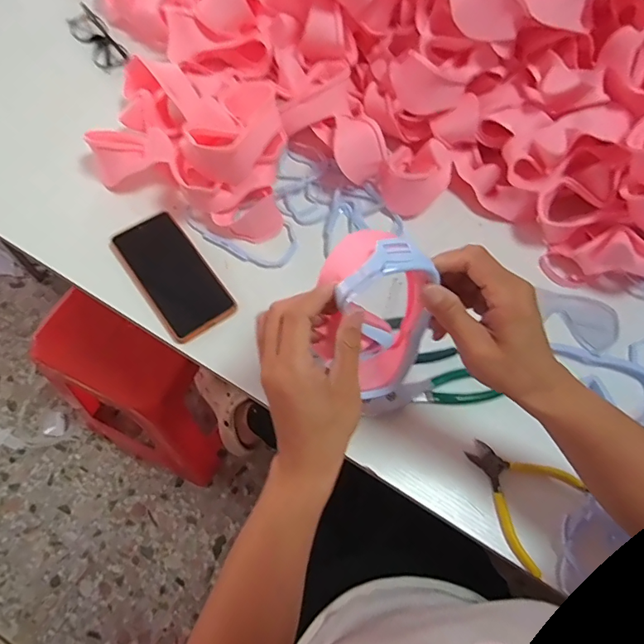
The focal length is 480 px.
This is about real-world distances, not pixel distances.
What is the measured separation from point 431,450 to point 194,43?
0.58m

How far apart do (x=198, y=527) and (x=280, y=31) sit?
1068mm

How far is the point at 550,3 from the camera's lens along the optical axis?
1.768ft

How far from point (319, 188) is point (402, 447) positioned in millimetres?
345

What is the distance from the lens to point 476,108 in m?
0.60

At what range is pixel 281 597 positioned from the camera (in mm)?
336

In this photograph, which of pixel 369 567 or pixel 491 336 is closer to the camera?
pixel 491 336

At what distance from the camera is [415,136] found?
2.087ft

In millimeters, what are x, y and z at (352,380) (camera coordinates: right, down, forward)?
(20, 39, 322)

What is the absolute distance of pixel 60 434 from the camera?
4.030 ft

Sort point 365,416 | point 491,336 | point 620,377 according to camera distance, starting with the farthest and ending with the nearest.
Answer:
point 620,377 → point 365,416 → point 491,336

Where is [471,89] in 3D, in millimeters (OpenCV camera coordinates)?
(193, -300, 618)

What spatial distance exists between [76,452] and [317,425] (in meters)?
1.14

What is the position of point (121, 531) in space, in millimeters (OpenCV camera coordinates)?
(-485, 505, 1156)

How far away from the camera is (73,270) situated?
56.0cm

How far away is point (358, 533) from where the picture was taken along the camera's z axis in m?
0.61

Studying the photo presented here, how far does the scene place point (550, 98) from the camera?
1.838 ft

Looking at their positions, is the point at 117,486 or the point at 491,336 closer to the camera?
the point at 491,336

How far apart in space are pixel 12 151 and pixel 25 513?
91.5 cm

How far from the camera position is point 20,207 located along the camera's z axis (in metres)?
0.59

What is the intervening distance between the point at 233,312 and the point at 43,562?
98.2 cm

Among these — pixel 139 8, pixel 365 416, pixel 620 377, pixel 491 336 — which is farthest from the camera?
pixel 139 8

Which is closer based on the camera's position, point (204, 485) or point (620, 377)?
point (620, 377)
